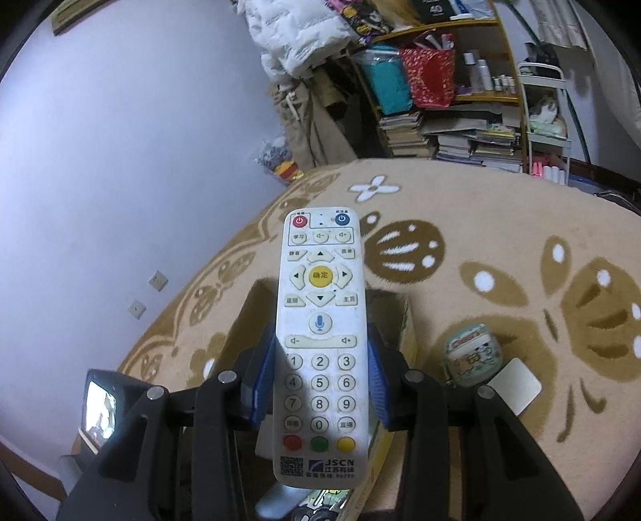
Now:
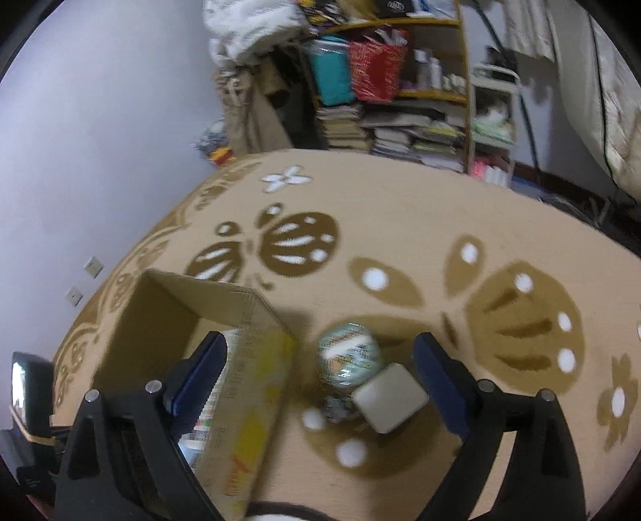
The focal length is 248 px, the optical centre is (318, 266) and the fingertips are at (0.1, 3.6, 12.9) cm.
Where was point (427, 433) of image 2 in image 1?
[537, 423]
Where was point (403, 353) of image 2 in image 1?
[517, 349]
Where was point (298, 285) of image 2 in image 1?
[413, 291]
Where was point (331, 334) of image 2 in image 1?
[457, 336]
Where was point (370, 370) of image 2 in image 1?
[494, 366]
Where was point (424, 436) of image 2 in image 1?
[535, 425]
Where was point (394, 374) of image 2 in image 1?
[514, 368]
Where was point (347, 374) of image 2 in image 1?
[473, 372]
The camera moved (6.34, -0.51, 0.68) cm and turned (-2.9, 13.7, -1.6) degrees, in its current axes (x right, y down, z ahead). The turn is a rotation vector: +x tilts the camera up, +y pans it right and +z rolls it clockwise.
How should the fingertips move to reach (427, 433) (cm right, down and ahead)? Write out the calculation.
Match in image 1: (537, 423)
Lens distortion: too large to triangulate
Depth ~ 16.0 cm
Right of the camera ~ 9.2 cm
Down from the camera ~ 14.2 cm
From the fingertips = (right, down, depth) - fingertips = (9.2, 14.2, 16.0) - (0.1, 3.6, 12.9) = (9.1, 10.6, 3.1) cm
Would closing now pinch that exact spot? no
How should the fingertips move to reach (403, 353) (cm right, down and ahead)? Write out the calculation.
Match in image 1: (517, 349)
Lens distortion: too large to triangulate
Depth ~ 21.1 cm
Right of the camera ~ 7.8 cm
Down from the camera ~ 8.1 cm
From the fingertips = (right, down, depth) - fingertips = (7.8, 8.1, 21.1) - (0.1, 3.6, 12.9) = (7.7, 4.5, 8.2) cm
Would closing now pinch that exact spot? no
